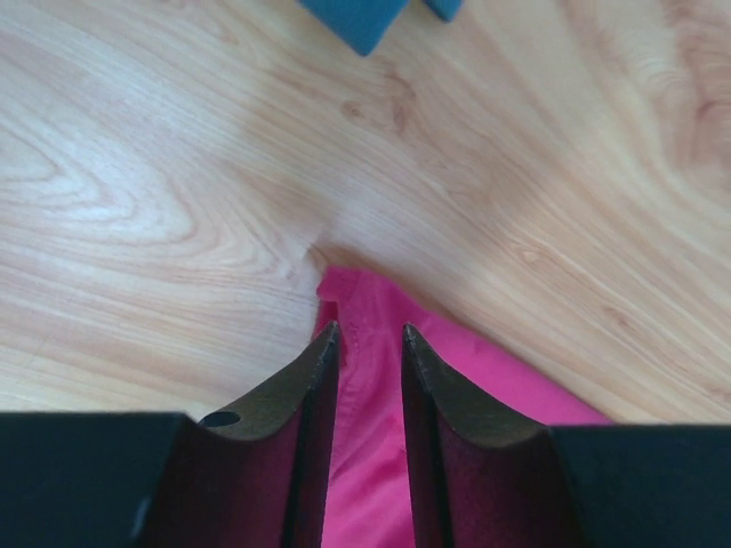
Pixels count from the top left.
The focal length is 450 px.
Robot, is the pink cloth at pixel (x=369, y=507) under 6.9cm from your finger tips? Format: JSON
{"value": false}
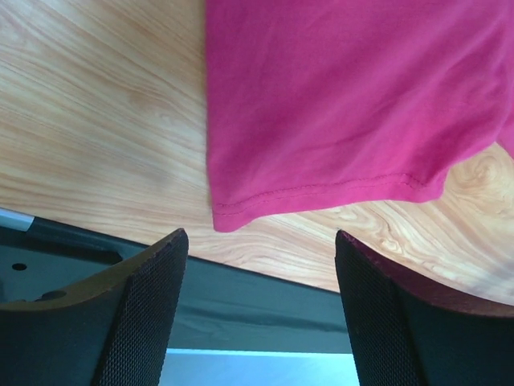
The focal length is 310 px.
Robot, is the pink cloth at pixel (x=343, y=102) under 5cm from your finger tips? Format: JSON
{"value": false}
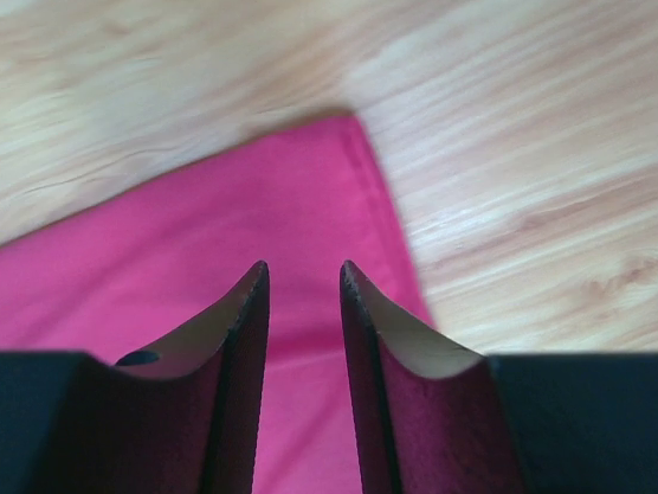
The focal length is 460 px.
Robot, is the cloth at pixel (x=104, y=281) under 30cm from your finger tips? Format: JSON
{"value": true}
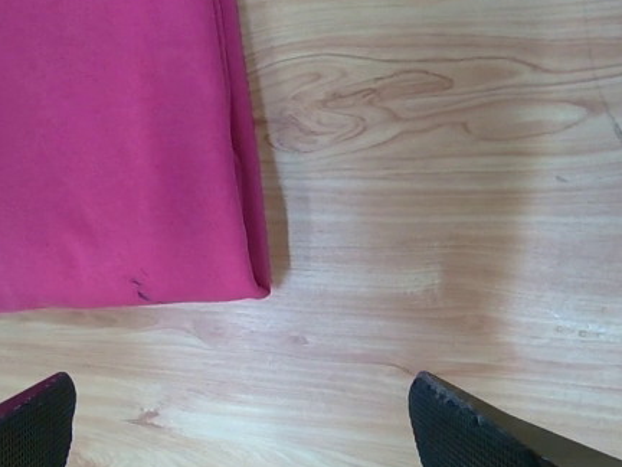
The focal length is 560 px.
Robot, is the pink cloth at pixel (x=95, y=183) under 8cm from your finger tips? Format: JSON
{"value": false}
